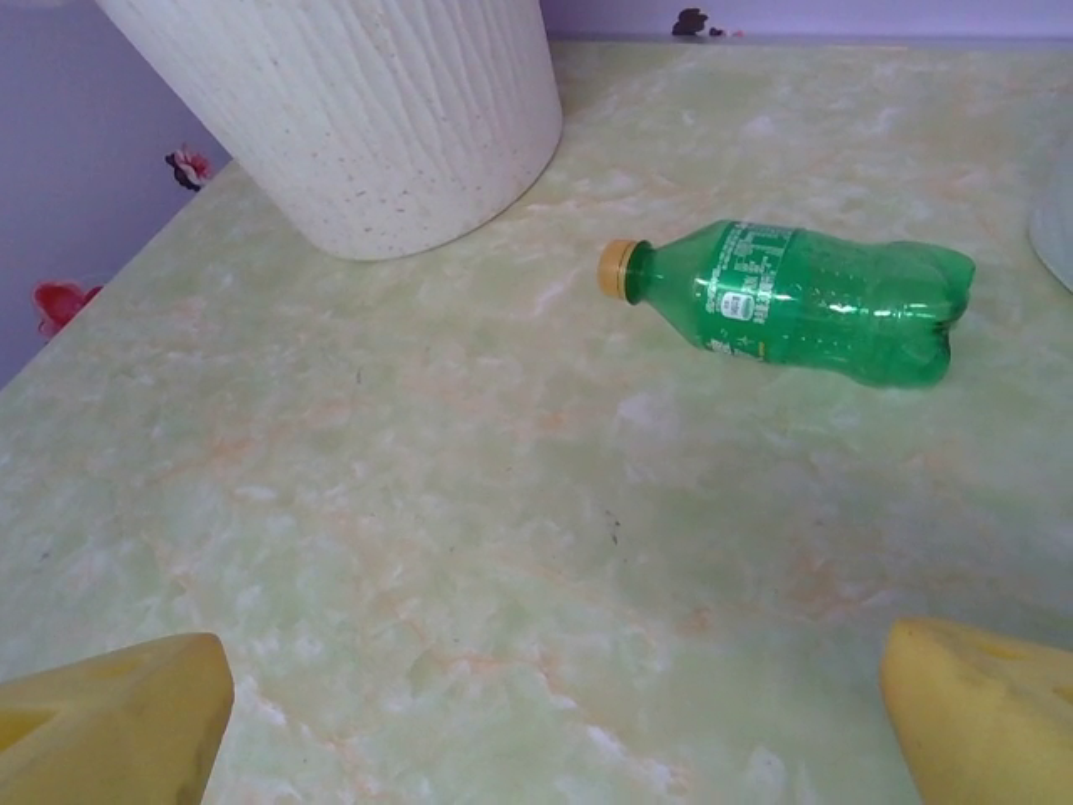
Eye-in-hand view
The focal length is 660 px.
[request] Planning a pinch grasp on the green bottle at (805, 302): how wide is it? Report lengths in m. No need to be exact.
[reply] 0.06 m.
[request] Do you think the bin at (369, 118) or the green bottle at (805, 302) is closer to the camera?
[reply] The green bottle.
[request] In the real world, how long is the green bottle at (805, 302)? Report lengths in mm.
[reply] 156 mm.
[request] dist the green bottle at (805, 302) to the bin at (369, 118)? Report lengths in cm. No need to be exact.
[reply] 25 cm.
